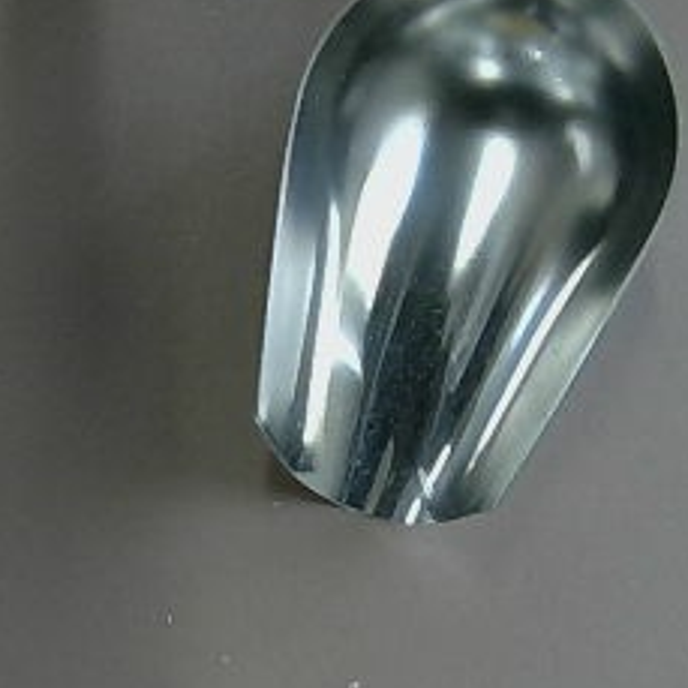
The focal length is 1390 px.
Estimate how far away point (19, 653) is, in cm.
38.1
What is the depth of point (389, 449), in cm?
36.7
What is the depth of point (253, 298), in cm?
38.7
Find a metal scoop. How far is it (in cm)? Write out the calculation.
Location: (479, 169)
Edge pixels: (298, 110), (667, 183)
Size in pixels = √((667 − 298)² + (183 − 110)²) = 376 px
Physical size ≈ 9.5 cm
Distance = focal length × physical size ÷ size in pixels = 1390 × 9.5 ÷ 376 = 35.1 cm
